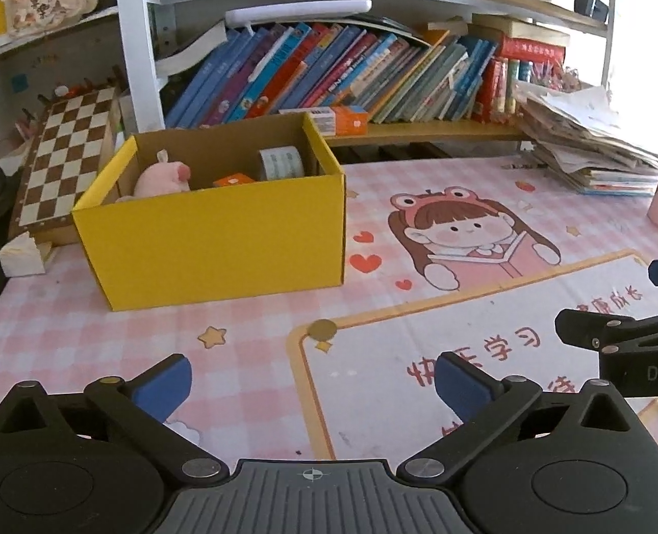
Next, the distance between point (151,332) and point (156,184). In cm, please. about 18.2 cm
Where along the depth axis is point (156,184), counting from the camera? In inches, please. about 15.9 in
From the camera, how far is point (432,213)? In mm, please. about 494 mm
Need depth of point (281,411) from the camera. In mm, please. about 265 mm
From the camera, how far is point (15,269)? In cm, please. about 37.3 cm
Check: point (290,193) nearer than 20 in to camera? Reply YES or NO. YES
